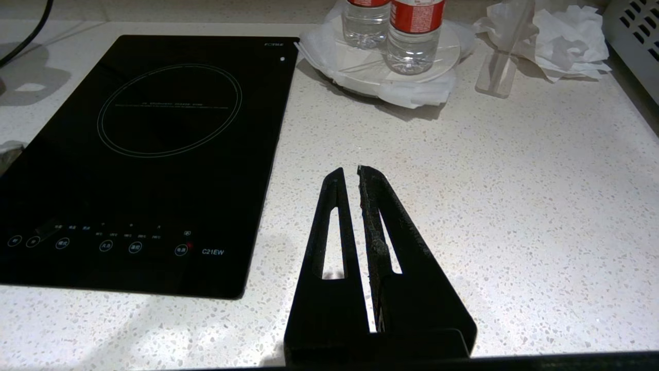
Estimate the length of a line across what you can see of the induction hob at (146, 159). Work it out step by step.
Physical size ≈ 30.2 cm
Edge pixels: (23, 152), (271, 168)
Size in the image = √((271 − 23)² + (168 − 152)²) = 249 px
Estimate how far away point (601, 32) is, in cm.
46.7
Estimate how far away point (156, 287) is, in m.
0.294
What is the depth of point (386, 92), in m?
0.398
